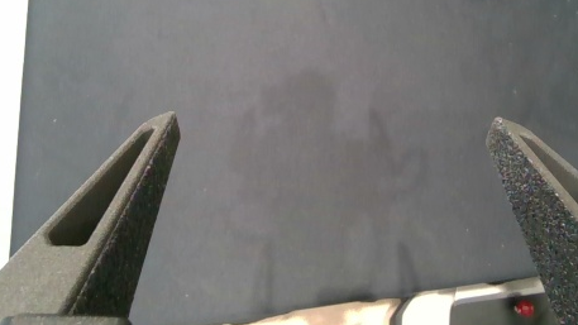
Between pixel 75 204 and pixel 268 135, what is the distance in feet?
0.89

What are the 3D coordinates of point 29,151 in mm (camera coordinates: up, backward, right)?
(11, -372, -233)

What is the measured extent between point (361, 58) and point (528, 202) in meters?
0.28

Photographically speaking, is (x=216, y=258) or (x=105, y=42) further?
(x=105, y=42)

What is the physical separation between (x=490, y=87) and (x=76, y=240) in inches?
13.67

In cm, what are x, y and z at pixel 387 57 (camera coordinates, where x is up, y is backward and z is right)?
(9.4, -36.1, 8.8)

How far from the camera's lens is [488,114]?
34.0 cm

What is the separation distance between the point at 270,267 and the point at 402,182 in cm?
12.6

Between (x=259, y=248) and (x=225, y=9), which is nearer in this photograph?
(x=259, y=248)

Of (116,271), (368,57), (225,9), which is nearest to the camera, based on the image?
(116,271)

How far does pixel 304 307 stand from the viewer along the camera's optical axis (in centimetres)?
31.9

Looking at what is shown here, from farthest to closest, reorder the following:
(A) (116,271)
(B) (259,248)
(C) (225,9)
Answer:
(C) (225,9), (B) (259,248), (A) (116,271)

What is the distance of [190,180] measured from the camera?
35.2cm

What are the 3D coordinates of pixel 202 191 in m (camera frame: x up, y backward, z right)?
(-0.024, -0.349, -0.072)

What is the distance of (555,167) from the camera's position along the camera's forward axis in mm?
102

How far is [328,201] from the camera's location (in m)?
0.34

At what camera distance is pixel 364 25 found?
37.1 cm

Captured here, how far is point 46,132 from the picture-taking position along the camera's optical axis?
0.38 meters

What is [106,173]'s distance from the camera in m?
0.10

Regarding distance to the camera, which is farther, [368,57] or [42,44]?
[42,44]

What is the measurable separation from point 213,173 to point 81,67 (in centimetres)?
17.0

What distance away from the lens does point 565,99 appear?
1.105ft

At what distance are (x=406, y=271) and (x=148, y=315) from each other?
0.20m
